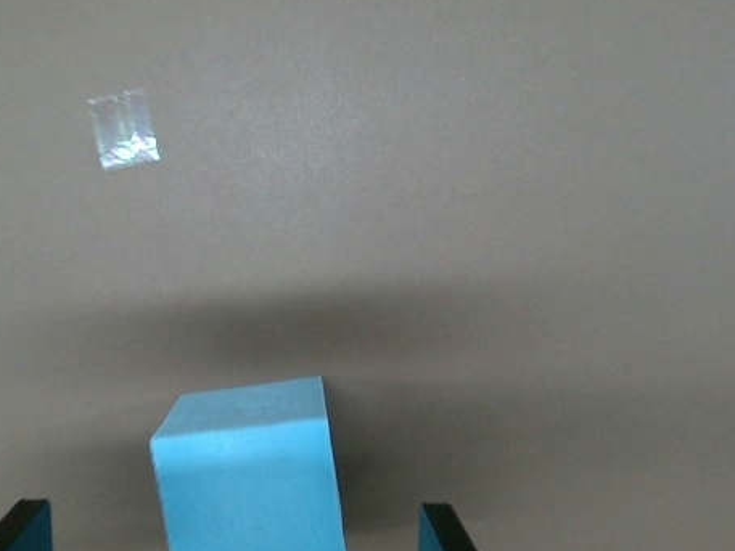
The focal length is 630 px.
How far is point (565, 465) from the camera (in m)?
0.267
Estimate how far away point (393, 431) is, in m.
0.268
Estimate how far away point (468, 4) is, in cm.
24.3
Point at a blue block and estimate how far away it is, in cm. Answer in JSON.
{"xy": [245, 469], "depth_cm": 19.0}
